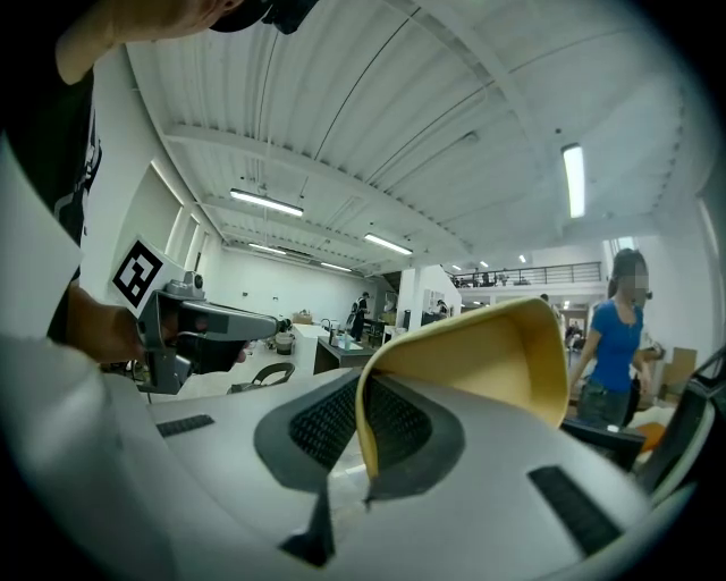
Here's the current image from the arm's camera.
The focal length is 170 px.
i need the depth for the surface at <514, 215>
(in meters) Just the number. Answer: 2.03
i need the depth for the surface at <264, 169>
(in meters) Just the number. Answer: 1.94
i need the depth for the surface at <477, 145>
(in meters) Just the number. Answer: 1.21
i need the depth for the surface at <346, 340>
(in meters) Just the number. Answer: 1.75
